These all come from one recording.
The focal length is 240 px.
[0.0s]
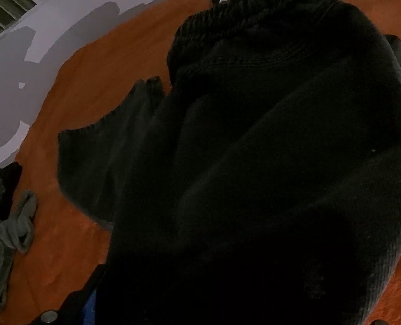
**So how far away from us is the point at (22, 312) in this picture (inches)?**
11.4

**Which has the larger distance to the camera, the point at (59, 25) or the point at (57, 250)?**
point at (59, 25)

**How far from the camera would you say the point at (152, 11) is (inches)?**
28.9

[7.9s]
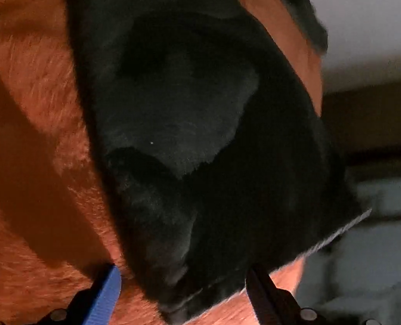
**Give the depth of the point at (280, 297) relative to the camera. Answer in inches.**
3.2

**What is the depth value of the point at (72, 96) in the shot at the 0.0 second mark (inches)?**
26.8

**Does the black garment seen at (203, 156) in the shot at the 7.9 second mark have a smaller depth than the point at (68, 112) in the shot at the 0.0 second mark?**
yes

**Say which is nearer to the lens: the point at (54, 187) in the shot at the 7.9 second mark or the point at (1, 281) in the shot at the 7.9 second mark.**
point at (1, 281) in the shot at the 7.9 second mark

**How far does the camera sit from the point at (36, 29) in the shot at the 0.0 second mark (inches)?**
34.1

